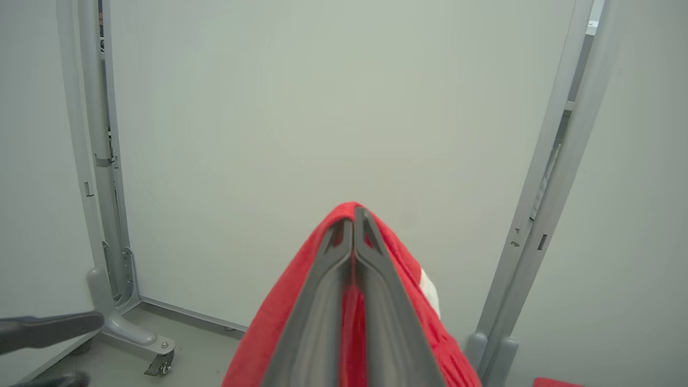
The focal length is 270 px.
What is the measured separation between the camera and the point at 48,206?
506 mm

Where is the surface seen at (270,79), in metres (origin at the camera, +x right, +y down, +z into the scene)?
(-0.153, -0.236, 0.547)

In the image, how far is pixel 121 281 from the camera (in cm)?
75.1

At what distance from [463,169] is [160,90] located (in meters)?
0.699

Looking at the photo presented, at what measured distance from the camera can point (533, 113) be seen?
0.484 meters

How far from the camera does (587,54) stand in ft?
1.432

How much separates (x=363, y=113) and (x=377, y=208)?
0.673 ft

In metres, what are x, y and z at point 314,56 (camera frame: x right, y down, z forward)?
(-0.058, -0.270, 0.520)

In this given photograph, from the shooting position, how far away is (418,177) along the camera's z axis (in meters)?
0.551

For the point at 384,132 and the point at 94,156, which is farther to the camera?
the point at 94,156

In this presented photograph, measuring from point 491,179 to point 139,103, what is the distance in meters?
0.818

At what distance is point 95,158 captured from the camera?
60.7 cm

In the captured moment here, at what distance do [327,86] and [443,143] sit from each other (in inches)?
10.21

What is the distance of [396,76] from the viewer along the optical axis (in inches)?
19.86

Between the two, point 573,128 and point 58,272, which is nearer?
point 573,128

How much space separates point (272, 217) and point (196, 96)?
0.325 m

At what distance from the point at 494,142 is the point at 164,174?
30.16 inches

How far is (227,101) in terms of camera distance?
57.8 centimetres

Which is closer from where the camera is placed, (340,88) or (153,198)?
(340,88)

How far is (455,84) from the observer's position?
1.614 feet

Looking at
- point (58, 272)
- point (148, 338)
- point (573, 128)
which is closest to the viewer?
point (573, 128)

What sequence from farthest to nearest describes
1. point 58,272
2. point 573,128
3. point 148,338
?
point 148,338
point 58,272
point 573,128

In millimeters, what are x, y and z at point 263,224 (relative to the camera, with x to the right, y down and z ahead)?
(-197, 80, 646)
